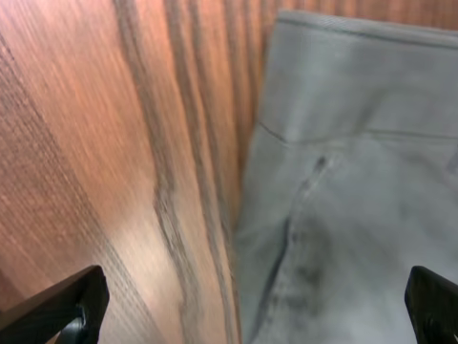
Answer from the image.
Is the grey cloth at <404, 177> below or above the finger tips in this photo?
above
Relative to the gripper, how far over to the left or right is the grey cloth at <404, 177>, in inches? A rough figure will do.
right 3 inches
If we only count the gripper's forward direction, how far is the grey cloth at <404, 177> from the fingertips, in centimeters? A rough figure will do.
around 6 centimeters
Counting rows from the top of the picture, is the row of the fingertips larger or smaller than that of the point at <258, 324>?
smaller
